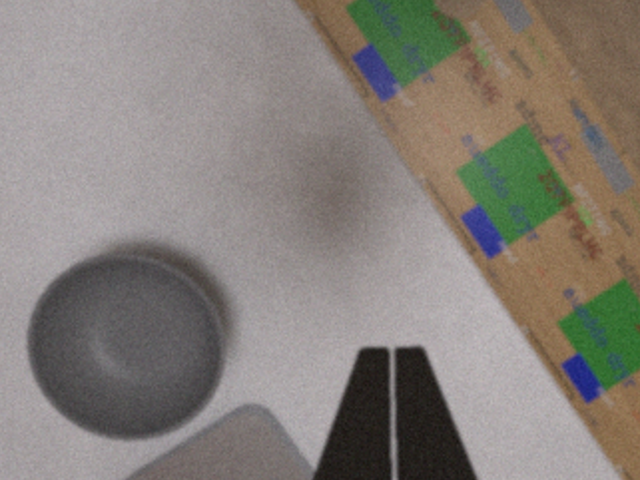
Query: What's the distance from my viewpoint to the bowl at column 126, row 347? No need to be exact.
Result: approx. 29 cm
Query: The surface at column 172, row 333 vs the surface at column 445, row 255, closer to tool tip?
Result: the surface at column 445, row 255
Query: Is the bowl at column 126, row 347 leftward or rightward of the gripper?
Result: left
